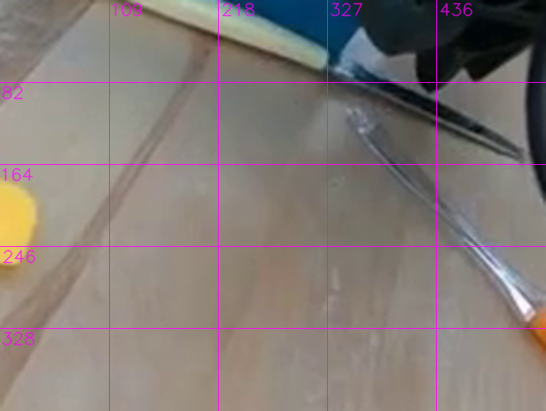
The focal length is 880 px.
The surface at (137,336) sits 250 mm from the camera.
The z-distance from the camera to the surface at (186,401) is 240 mm.
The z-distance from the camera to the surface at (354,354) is 276 mm.
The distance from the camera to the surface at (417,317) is 302 mm.
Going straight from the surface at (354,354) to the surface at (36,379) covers 98 mm.
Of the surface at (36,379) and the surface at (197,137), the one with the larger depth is the surface at (197,137).
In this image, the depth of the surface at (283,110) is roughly 359 mm.
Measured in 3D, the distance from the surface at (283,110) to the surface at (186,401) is 152 mm.
